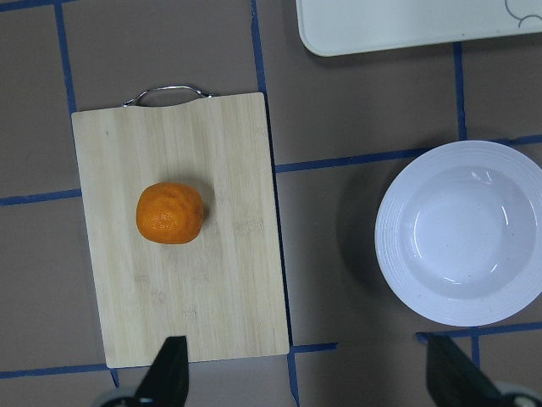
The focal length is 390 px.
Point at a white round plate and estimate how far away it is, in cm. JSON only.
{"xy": [399, 232], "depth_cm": 47.2}
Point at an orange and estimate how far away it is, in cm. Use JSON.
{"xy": [168, 214], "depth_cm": 42.9}
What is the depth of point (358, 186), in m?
0.493
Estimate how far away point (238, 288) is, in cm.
50.0
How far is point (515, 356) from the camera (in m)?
0.514
